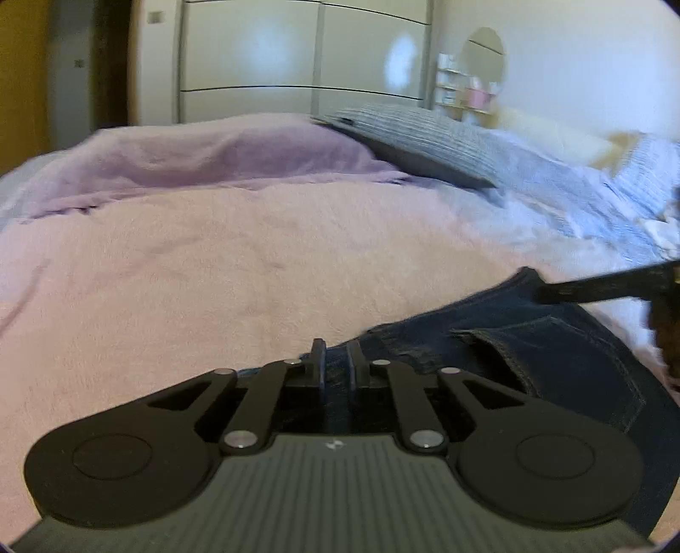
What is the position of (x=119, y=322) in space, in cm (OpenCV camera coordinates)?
(-17.0, 4.0, 20.9)

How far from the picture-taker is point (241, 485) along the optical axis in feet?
0.150

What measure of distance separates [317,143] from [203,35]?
4.663ft

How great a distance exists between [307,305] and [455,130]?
1.651 feet

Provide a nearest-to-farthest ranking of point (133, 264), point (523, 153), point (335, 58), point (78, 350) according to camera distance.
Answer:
point (78, 350), point (133, 264), point (523, 153), point (335, 58)

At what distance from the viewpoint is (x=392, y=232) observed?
412mm

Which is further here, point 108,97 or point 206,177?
point 108,97

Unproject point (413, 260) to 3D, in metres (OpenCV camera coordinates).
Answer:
(0.093, -0.012, 0.358)

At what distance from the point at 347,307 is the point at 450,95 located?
1908 mm

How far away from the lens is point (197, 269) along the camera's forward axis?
0.962ft

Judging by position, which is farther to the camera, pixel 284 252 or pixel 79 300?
pixel 284 252

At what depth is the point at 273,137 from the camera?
1.695 ft

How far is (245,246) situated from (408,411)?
0.298 m

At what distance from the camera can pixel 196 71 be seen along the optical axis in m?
1.353

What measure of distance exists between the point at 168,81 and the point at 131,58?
27.5 cm

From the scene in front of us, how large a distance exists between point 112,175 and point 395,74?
6.212 feet

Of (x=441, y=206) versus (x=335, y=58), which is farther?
(x=335, y=58)

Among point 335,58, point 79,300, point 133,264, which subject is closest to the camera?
point 79,300

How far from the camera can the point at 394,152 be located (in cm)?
57.7

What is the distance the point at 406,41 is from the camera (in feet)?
5.308

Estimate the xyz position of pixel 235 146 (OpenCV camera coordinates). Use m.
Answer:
(-0.162, -0.208, 0.483)

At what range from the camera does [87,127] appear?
1.657 meters

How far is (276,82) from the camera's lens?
5.084ft
